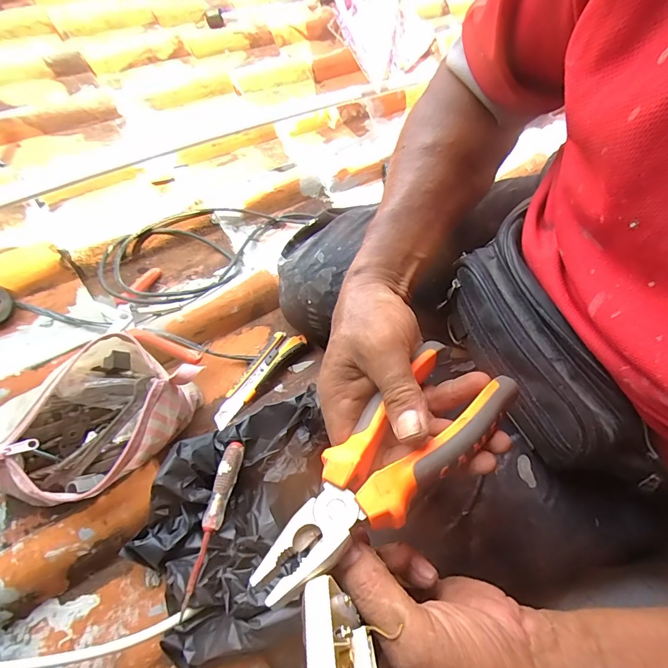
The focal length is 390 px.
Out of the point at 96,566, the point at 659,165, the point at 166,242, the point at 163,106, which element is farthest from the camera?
the point at 163,106

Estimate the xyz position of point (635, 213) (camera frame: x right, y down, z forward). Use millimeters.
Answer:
(157, -63, 204)

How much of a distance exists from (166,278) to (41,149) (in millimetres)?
399

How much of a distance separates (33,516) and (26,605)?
0.268ft

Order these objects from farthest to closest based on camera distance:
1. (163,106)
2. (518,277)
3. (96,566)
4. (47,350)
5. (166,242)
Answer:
(163,106), (166,242), (47,350), (96,566), (518,277)

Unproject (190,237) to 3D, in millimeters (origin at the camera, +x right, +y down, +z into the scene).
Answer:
(-229, -153, 625)

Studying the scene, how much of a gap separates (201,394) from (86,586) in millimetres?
216

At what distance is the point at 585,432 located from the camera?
0.885ft

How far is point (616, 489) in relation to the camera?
1.043 feet

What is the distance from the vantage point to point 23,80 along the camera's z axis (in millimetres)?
766

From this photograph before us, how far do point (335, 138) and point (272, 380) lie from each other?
1.961 ft

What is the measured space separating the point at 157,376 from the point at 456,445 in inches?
12.23

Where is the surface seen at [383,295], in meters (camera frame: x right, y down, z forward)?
(0.035, -0.027, 0.281)

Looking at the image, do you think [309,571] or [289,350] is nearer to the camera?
[309,571]

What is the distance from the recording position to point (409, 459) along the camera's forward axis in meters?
0.228

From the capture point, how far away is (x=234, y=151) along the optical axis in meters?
0.767

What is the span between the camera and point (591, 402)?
0.283 m

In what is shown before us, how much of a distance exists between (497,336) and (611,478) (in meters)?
0.150

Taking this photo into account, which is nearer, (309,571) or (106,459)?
(309,571)

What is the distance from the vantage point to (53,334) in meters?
0.512

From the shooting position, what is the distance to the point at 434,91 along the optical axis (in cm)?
33.8

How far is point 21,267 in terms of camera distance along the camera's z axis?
0.521 meters

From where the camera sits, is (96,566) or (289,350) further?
(289,350)
